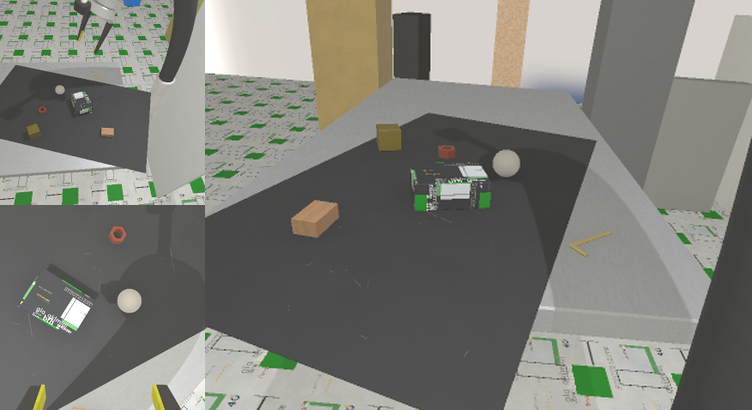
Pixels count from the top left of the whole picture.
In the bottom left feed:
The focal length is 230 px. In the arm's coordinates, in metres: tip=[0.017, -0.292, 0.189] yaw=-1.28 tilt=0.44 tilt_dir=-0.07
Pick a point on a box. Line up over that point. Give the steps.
Box: at (56, 302)
Spot straight below the gripper: (74, 344)
Offset right in the picture ≈ -0.028 m
Offset up in the picture ≈ 0.067 m
Picture right, in the arm's axes = (cos(yaw), sin(yaw)) = (cos(-1.28), sin(-1.28)) = (0.287, -0.958)
Picture up, in the arm's axes = (-sin(yaw), cos(yaw)) = (0.958, 0.287)
Move = offset right · picture right + offset up · picture up = -0.028 · (0.287, -0.958) + 0.067 · (0.958, 0.287) = (0.056, 0.046) m
Target = tip + move = (0.017, -0.292) + (0.056, 0.046) = (0.073, -0.246) m
Length of the move = √(0.056² + 0.046²) = 0.072 m
Lined up already (within 0.02 m)? 0.072 ≥ 0.02, so no
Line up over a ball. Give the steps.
Ball: at (129, 300)
Spot straight below the gripper: (74, 344)
Offset right in the picture ≈ 0.083 m
Offset up in the picture ≈ 0.071 m
Picture right, in the arm's axes = (cos(yaw), sin(yaw)) = (cos(-1.28), sin(-1.28)) = (0.287, -0.958)
Picture up, in the arm's axes = (-sin(yaw), cos(yaw)) = (0.958, 0.287)
Move = offset right · picture right + offset up · picture up = 0.083 · (0.287, -0.958) + 0.071 · (0.958, 0.287) = (0.092, -0.059) m
Target = tip + move = (0.017, -0.292) + (0.092, -0.059) = (0.109, -0.351) m
Length of the move = √(0.092² + (-0.059)²) = 0.109 m
Lined up already (within 0.02 m)? 0.109 ≥ 0.02, so no
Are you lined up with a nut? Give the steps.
Nut: at (119, 230)
Spot straight below the gripper: (74, 344)
Offset right in the picture ≈ 0.075 m
Offset up in the picture ≈ 0.194 m
Picture right, in the arm's axes = (cos(yaw), sin(yaw)) = (cos(-1.28), sin(-1.28)) = (0.287, -0.958)
Picture up, in the arm's axes = (-sin(yaw), cos(yaw)) = (0.958, 0.287)
Move = offset right · picture right + offset up · picture up = 0.075 · (0.287, -0.958) + 0.194 · (0.958, 0.287) = (0.207, -0.016) m
Target = tip + move = (0.017, -0.292) + (0.207, -0.016) = (0.224, -0.308) m
Length of the move = √(0.207² + (-0.016)²) = 0.208 m
Lined up (within 0.02 m)? 0.208 ≥ 0.02, so no
